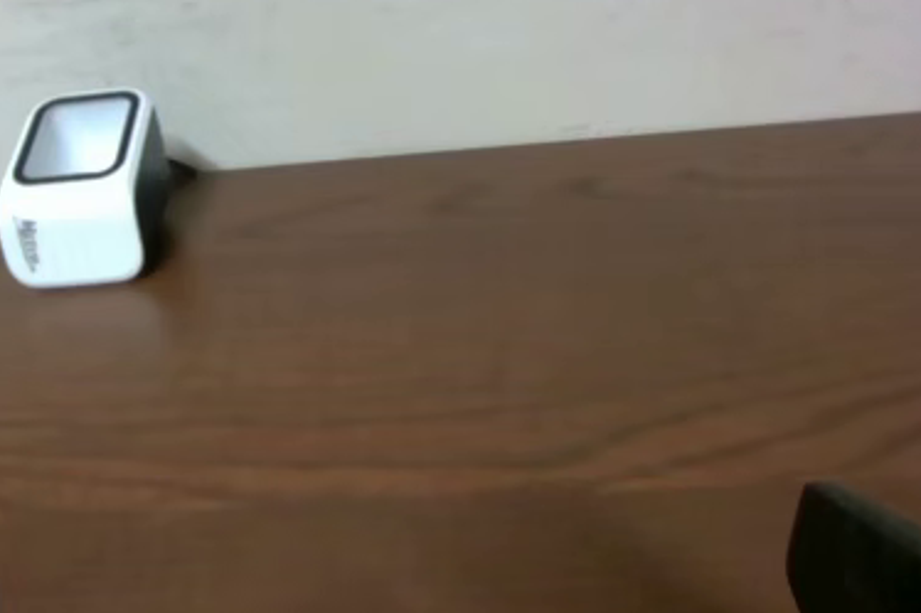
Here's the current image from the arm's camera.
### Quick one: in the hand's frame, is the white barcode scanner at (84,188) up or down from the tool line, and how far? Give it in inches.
It's 2.8 inches down.

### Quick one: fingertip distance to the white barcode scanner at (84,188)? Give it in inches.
It's 16.5 inches.

